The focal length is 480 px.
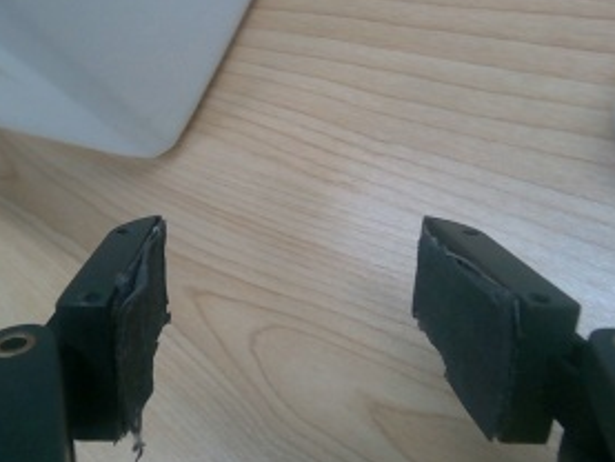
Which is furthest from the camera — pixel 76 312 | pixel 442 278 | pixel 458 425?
pixel 458 425

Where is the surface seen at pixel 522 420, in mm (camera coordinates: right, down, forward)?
(32, 29, 77)

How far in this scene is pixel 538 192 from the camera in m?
0.139

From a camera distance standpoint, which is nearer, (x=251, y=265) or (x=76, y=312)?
(x=76, y=312)

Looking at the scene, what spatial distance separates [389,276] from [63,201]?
154mm

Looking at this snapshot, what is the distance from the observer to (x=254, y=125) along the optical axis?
18.5cm

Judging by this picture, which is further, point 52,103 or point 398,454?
point 52,103

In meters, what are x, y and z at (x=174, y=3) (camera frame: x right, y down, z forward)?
(-0.048, -0.083, 0.169)

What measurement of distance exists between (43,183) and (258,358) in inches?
5.84

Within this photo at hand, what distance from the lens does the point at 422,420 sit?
0.128 metres

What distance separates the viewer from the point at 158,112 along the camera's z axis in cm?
17.6

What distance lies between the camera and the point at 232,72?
20.1 cm

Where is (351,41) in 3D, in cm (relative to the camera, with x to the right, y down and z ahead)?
(1.6, -7.1, 18.3)

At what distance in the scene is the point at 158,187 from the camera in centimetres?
19.2

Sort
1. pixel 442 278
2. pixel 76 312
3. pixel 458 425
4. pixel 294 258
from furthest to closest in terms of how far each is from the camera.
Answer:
pixel 294 258
pixel 458 425
pixel 442 278
pixel 76 312

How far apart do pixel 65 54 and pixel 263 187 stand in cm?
7.7

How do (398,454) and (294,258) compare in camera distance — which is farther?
(294,258)

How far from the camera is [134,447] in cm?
14.9

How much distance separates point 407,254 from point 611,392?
0.271ft

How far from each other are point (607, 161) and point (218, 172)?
4.80 inches

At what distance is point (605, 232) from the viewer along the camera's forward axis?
13.0 centimetres

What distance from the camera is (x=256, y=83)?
0.193 meters

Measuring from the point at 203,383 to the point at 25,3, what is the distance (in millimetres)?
124
